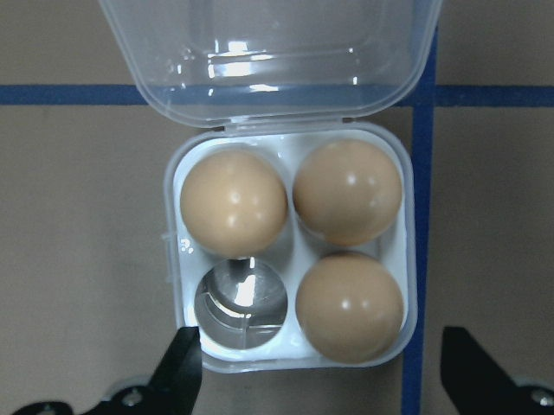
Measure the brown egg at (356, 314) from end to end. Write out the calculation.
Physical size ≈ 4.1 cm
Opposite edges: (310, 268), (389, 347)
Size in the image = √((389 - 310)² + (347 - 268)²) = 112 px
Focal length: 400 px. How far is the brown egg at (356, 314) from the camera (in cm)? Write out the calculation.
Distance = focal length × physical size / size in the image = 400 × 4.1 / 112 = 14.6 cm
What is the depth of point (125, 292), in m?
0.21
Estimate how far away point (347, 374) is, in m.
0.21
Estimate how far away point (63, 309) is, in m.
0.21
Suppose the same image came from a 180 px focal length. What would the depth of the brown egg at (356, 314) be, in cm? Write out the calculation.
Distance = focal length × physical size / size in the image = 180 × 4.1 / 112 = 6.6 cm
